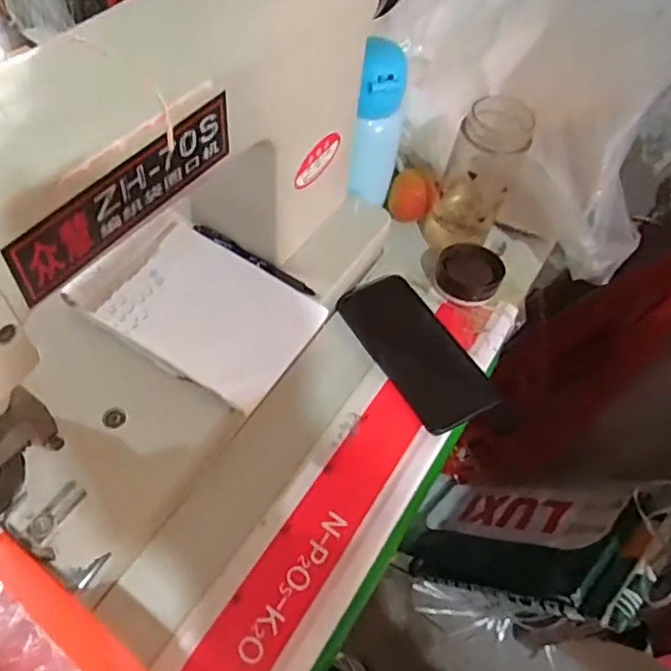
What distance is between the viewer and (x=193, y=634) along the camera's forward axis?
410 mm

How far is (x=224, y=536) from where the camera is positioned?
1.504ft

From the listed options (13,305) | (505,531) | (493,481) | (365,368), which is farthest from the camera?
(493,481)

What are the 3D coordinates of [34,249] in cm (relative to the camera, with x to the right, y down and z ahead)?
(-15.0, -4.3, 27.8)

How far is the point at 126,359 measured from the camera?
0.468 meters

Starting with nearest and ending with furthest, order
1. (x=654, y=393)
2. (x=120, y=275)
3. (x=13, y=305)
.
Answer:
1. (x=13, y=305)
2. (x=120, y=275)
3. (x=654, y=393)

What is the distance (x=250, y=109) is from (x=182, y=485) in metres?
0.273

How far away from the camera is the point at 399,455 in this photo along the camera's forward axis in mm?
513

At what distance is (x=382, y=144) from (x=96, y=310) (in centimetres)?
32.7

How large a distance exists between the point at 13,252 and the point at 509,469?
105.0 centimetres

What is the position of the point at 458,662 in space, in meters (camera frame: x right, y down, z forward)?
(0.216, 0.581, 1.048)

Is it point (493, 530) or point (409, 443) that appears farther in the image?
point (493, 530)

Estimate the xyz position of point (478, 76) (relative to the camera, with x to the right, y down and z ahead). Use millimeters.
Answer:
(154, -284, 667)

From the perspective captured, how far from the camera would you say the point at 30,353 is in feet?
0.971

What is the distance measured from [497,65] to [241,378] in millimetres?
483

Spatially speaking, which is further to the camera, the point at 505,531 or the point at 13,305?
the point at 505,531

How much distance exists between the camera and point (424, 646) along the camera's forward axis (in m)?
1.039

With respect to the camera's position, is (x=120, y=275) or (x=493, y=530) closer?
(x=120, y=275)

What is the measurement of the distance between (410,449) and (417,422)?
0.084 ft

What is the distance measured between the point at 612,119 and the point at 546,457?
63.0 centimetres

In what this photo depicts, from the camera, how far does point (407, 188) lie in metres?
0.655

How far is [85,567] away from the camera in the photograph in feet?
1.240

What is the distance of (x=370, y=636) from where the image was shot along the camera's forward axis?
1003 millimetres
